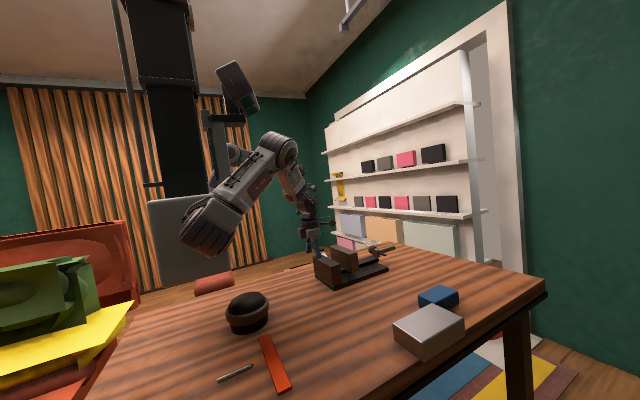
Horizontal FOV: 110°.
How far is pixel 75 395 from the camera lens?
96.3 cm

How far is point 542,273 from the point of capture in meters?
1.47

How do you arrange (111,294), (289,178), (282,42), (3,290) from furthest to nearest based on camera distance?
1. (282,42)
2. (111,294)
3. (3,290)
4. (289,178)

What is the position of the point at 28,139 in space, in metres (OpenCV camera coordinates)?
(-3.354, -0.696, 2.610)

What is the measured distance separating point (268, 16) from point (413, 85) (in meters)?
1.58

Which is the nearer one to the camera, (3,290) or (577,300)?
(3,290)

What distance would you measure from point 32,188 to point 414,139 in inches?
164.20

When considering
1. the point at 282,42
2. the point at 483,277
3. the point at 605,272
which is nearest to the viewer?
the point at 483,277

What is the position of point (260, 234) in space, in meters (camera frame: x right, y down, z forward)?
(-0.987, 0.572, 3.762)

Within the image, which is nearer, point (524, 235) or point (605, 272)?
point (605, 272)

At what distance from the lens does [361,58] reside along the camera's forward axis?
2700mm

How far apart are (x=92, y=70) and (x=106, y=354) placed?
3211 millimetres

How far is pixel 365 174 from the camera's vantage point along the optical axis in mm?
2344

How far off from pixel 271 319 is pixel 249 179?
43.9 cm

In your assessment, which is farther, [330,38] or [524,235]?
[330,38]

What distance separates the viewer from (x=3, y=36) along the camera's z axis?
6.740 feet

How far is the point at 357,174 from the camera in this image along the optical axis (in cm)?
263.4

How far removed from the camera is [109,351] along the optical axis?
126.4cm

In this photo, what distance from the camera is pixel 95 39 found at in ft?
7.31

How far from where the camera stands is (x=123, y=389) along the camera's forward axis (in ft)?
1.60

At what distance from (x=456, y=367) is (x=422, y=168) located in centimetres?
129.1

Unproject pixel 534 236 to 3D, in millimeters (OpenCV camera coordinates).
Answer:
(1402, 238, 1482)

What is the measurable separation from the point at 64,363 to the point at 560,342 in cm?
271.8
